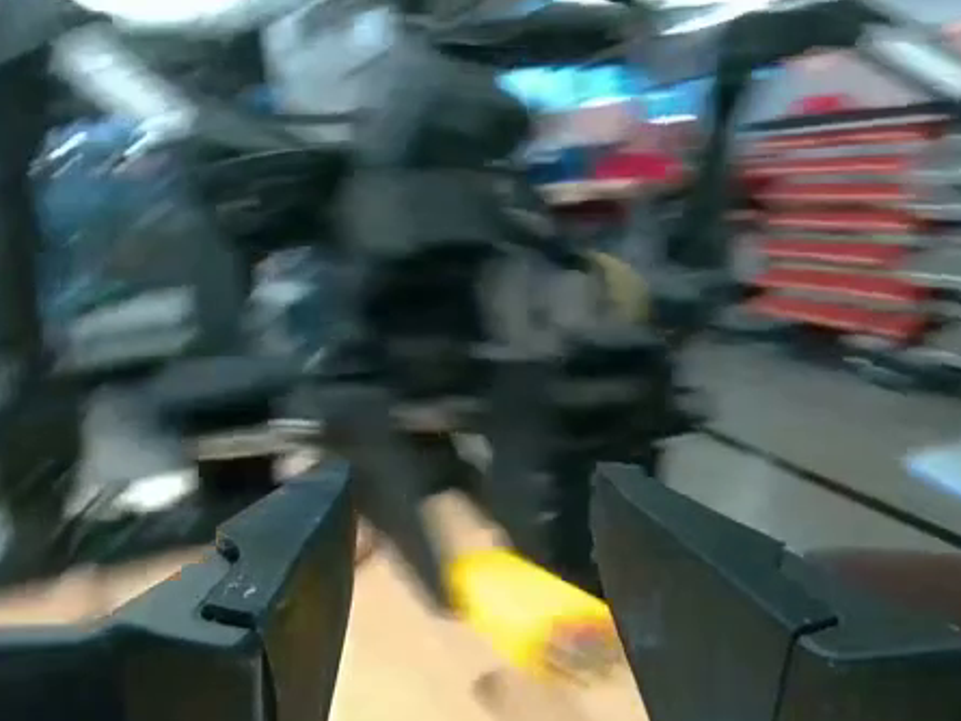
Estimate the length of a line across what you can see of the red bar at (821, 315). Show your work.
Physical span ~ 87.8 cm
Endpoints: (748, 306), (923, 329)
Span in pixels = sqrt((923 - 748)**2 + (329 - 306)**2) = 177 px
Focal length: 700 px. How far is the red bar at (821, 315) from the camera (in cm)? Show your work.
Depth = focal length * physical span / span in pixels = 700 * 87.8 / 177 = 347.2 cm
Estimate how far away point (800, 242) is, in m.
3.575
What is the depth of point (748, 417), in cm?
298.5
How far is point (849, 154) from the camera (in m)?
3.288
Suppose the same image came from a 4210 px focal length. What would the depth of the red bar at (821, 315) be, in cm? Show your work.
Depth = focal length * physical span / span in pixels = 4210 * 87.8 / 177 = 2088.4 cm
